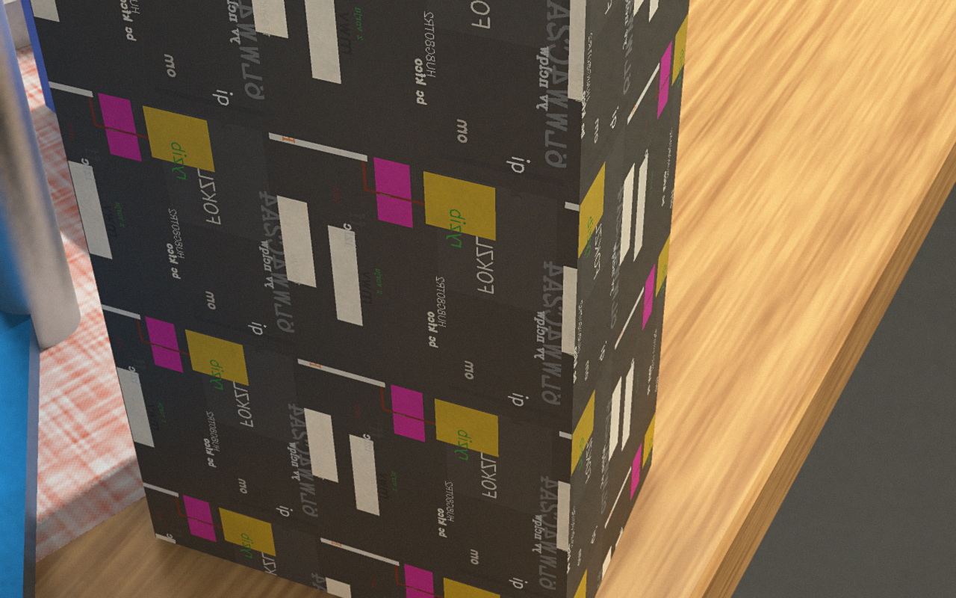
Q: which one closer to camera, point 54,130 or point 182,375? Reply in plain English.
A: In the comparison between point 54,130 and point 182,375, the closer to the camera is point 182,375.
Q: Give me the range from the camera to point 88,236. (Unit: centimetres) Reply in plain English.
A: From the lens, point 88,236 is about 30.2 cm away.
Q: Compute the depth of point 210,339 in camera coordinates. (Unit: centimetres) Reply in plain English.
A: The camera is separated from point 210,339 by 30.7 cm.
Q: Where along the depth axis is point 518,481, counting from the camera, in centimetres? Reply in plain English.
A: Looking through the camera, point 518,481 is about 29.9 cm away.
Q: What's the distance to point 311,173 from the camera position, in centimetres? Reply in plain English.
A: In this image, the depth of point 311,173 is roughly 26.8 cm.
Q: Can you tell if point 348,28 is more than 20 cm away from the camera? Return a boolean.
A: true
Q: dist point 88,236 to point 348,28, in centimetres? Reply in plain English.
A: distance from point 88,236 to point 348,28 is roughly 8.3 cm
